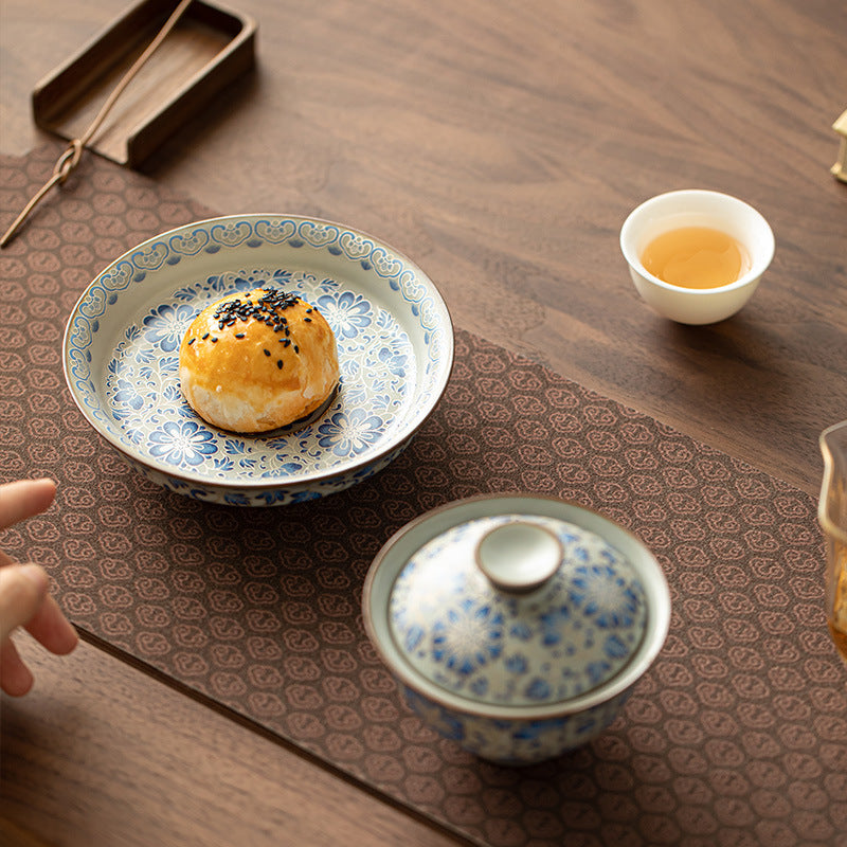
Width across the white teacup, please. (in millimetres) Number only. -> 61
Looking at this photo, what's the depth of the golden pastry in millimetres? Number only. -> 603
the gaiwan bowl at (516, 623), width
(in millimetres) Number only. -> 92
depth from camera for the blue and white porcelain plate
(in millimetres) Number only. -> 673
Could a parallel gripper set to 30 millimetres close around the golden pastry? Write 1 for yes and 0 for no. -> 0
